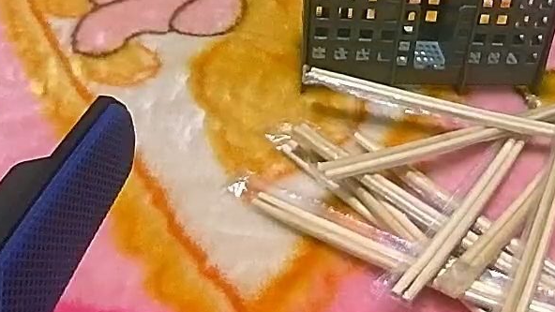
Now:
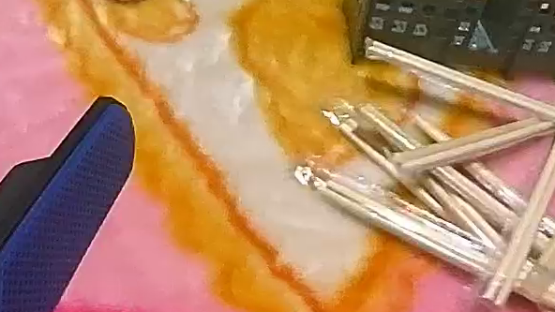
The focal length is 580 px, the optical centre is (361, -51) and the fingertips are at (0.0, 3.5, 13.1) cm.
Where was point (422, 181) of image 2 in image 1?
[352, 191]
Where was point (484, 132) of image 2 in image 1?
[417, 142]
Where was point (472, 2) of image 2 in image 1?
[410, 23]
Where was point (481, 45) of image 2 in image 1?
[428, 63]
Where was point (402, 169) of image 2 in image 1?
[327, 178]
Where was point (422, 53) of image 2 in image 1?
[366, 76]
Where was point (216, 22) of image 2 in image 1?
[177, 66]
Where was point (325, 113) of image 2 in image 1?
[269, 136]
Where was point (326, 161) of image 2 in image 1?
[264, 178]
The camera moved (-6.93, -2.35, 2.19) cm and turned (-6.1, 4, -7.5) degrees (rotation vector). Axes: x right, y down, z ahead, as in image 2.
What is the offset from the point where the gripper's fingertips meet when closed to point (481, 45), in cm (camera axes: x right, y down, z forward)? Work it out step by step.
Same point in image 1: (428, 63)
Lens distortion: small
Corrected for the turn = (428, 63) rotated by (6.1, -4, 7.5) degrees = (375, 5)
Shift in x = 375 - 481 = -106 px
Pixels from centre = 375 - 361 = 14 px
Depth = (focal length · move right - pixels from centre · move ahead) / shift = (580 · (-6.93) - 14 · 2.19) / (-106) = (-4019.4 - 30.66) / (-106) = -4050.06 / (-106) = 38.2 cm
Right of the camera ≈ 8.1 cm
Down from the camera ≈ 6.5 cm
From the fingertips = (right, down, depth) - fingertips = (8.1, 6.5, 38.2) - (0.0, 3.5, 13.1) = (8.1, 3.0, 25.1) cm
Between the fingers? no
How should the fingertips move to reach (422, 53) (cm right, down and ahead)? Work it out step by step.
Same point in image 1: (366, 76)
Lens distortion: small
Corrected for the turn = (366, 76) rotated by (6.1, -4, 7.5) degrees = (313, 10)
Shift in x = 313 - 422 = -109 px
Pixels from centre = 313 - 361 = -48 px
Depth = (focal length · move right - pixels from centre · move ahead) / shift = (580 · (-6.93) - (-48) · 2.19) / (-109) = (-4019.4 - (-105.12)) / (-109) = -3914.28 / (-109) = 35.9 cm
Right of the camera = (x - centre x) · depth / focal length = (422 - 361) · 35.9 / 580 = 3.8 cm
Down from the camera = (y - centre y) · depth / focal length = (53 - (-51)) · 35.9 / 580 = 6.4 cm
From the fingertips = (right, down, depth) - fingertips = (3.8, 6.4, 35.9) - (0.0, 3.5, 13.1) = (3.8, 2.9, 22.8) cm
Between the fingers? no
